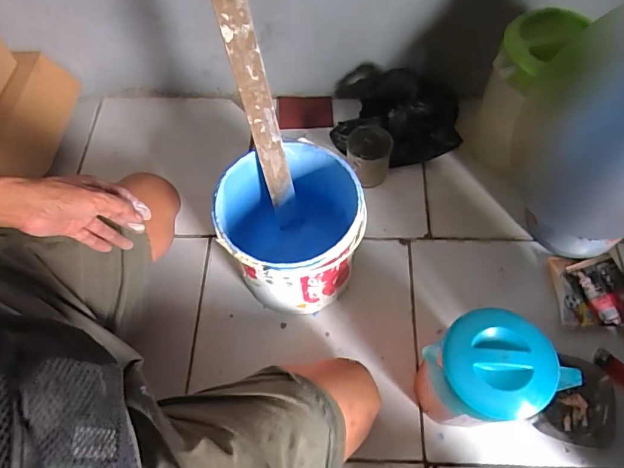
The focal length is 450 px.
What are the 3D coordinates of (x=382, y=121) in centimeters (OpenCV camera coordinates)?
(11.2, -17.7, 70.7)

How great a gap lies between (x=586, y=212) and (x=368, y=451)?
428 millimetres

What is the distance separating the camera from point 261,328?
0.652 metres

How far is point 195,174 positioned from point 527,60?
514 millimetres

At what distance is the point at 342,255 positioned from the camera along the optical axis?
54.1 cm

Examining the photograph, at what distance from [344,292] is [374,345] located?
0.089m

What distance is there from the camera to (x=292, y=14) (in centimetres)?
69.5

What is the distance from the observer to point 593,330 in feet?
2.036

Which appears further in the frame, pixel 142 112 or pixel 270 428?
pixel 142 112

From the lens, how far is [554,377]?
1.391ft

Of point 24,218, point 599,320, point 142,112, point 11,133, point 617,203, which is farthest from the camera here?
point 142,112

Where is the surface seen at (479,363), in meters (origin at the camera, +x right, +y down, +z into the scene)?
(0.161, 0.124, 0.428)

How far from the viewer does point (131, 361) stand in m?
0.474

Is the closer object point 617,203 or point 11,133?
point 617,203

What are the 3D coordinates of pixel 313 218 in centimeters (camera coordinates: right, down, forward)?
(0.2, -2.2, 64.8)

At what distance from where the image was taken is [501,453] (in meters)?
0.566

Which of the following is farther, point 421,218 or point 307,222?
point 421,218

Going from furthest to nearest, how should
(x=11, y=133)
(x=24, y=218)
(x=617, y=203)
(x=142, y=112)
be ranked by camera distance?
(x=142, y=112) → (x=11, y=133) → (x=617, y=203) → (x=24, y=218)

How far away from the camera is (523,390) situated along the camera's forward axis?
0.417m

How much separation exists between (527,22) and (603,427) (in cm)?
53.8

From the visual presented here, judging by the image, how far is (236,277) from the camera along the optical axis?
0.688 m

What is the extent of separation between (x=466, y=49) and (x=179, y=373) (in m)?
0.697

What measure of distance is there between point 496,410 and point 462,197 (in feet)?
1.274
